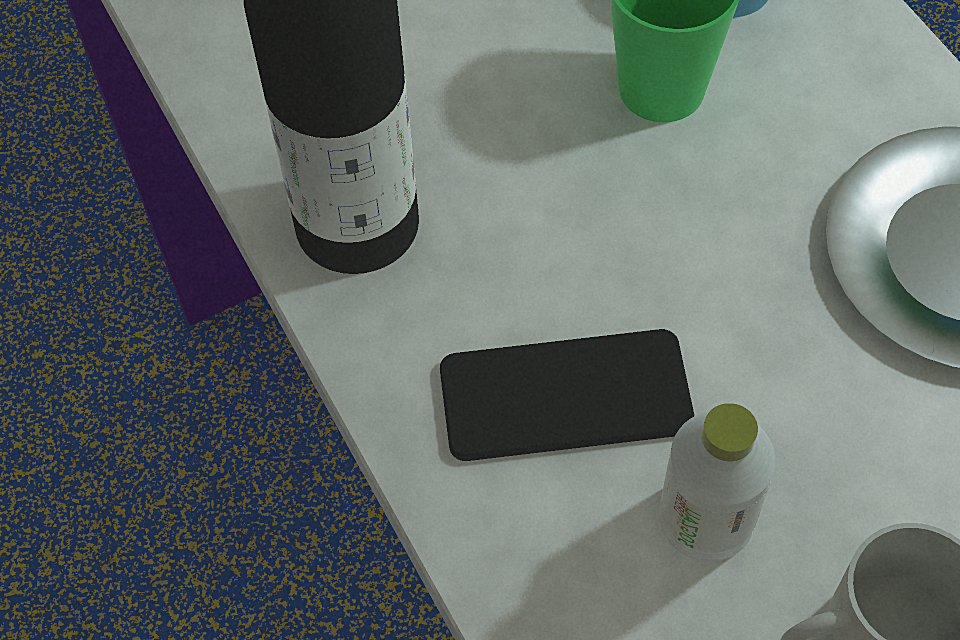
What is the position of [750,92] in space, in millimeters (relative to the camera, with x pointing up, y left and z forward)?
(168, -200, 1128)

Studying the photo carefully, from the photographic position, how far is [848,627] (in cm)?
86.0

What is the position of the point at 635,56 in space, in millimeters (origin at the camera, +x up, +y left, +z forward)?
(182, -107, 1053)

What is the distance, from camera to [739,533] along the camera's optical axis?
913mm

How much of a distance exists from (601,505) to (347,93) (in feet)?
0.994

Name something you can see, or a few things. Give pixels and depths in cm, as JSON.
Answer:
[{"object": "bottle", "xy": [716, 483], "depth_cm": 86.3}]

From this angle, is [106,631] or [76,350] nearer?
[106,631]

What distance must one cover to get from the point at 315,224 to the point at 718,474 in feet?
1.064

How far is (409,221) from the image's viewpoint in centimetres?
104.4

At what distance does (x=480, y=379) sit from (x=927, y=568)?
0.303m

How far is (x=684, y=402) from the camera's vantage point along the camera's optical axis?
0.991 metres

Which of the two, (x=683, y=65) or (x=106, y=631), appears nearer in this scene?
(x=683, y=65)

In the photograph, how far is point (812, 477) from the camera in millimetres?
971

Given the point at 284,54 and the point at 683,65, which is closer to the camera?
the point at 284,54

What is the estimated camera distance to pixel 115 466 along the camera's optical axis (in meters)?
1.816

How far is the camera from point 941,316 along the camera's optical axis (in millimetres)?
1023

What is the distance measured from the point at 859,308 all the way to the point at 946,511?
0.480 feet

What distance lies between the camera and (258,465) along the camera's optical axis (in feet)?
5.947
